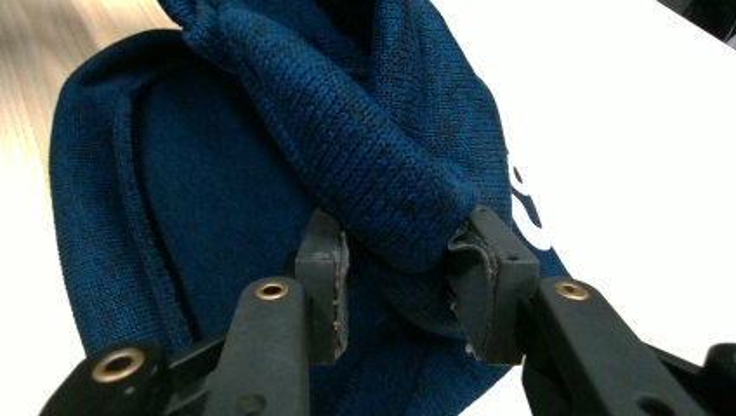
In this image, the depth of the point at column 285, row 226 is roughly 15.0 centimetres.
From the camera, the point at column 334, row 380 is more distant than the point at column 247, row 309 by 4.5 centimetres.
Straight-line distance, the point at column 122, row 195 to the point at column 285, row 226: 7.4 centimetres.
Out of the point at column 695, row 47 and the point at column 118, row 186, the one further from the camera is the point at column 695, row 47.
